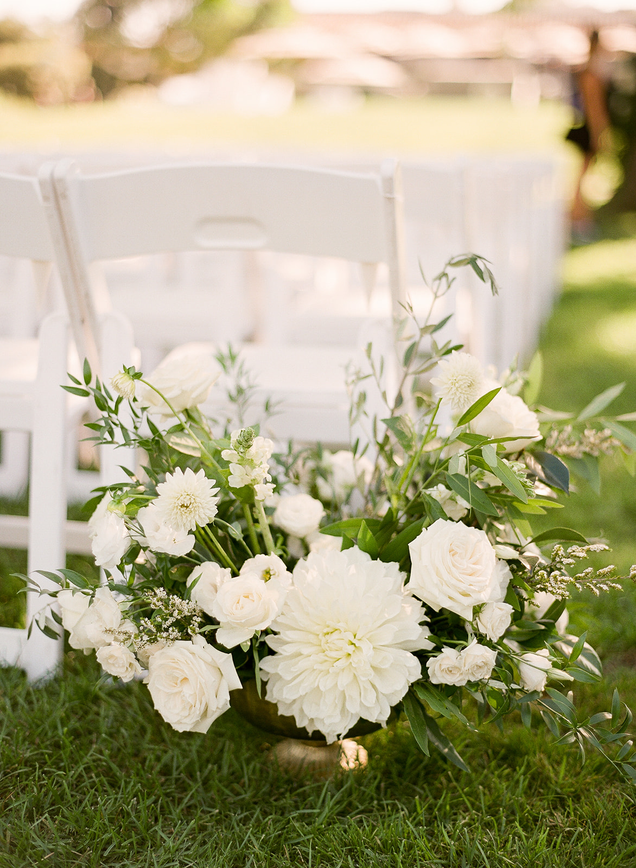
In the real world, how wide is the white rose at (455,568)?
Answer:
10 cm
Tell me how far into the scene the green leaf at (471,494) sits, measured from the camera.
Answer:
132 cm
